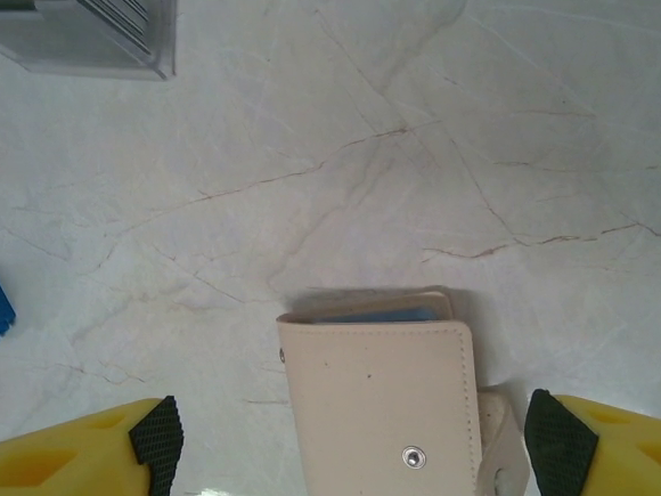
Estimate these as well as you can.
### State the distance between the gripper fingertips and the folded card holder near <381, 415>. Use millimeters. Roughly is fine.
81

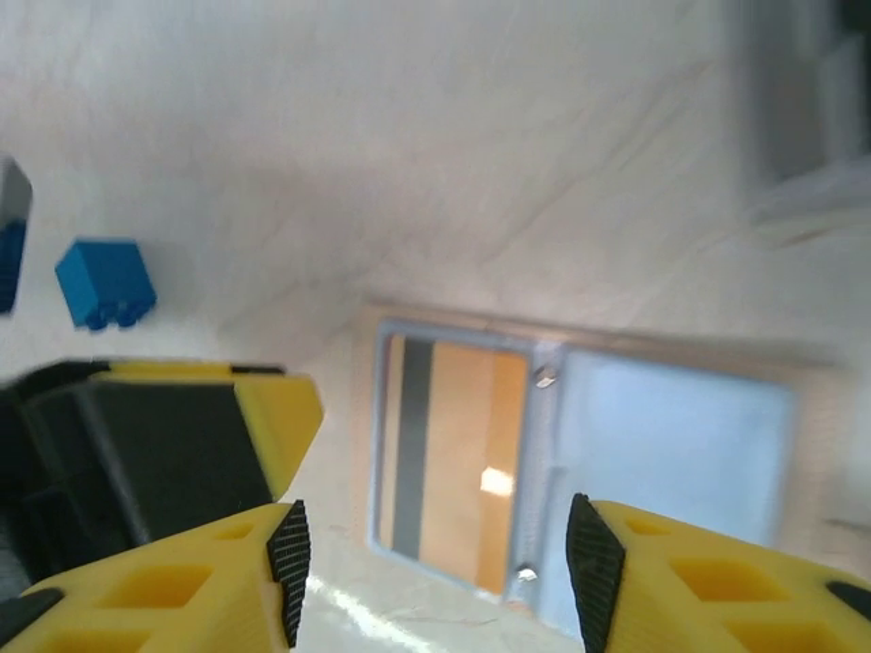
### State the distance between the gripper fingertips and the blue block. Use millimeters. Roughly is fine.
259

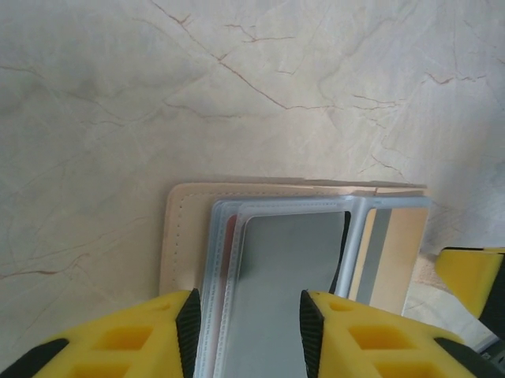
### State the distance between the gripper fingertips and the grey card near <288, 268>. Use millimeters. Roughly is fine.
35

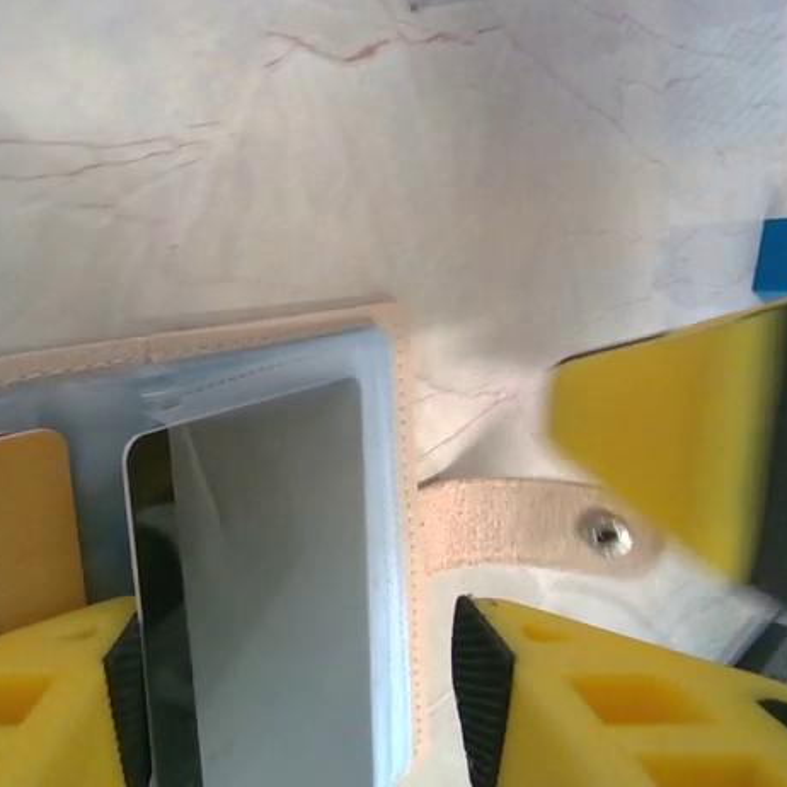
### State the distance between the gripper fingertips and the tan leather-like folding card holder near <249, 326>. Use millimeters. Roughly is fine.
50

